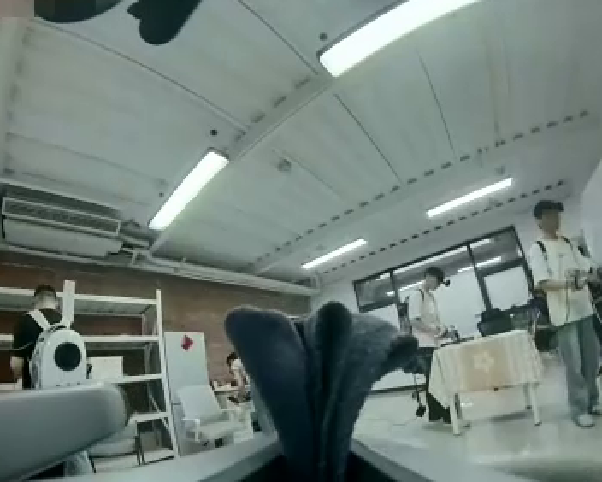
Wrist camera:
larger camera distance the spot at pixel [199, 347] or the spot at pixel [366, 205]: The spot at pixel [366, 205]
nearer item, the spot at pixel [440, 199] vs the spot at pixel [522, 159]: The spot at pixel [522, 159]
range to the spot at pixel [259, 209]: 3.46 metres
3D dist the spot at pixel [366, 205] to the spot at pixel [418, 173]: 0.84 metres
viewer distance to the spot at pixel [137, 214]: 2.97 metres
